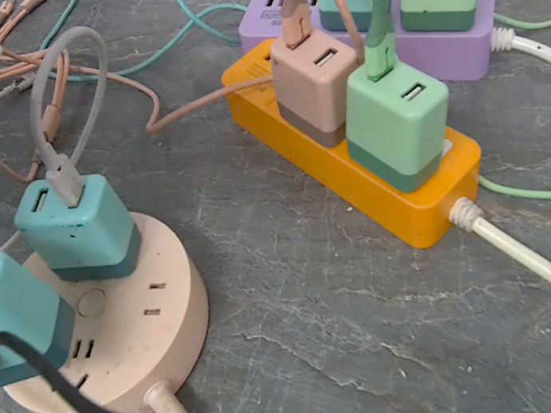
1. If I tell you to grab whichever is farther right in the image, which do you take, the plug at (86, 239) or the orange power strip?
the orange power strip
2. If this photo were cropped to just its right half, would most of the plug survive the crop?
no
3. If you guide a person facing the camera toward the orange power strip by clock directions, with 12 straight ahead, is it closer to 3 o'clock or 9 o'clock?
9 o'clock
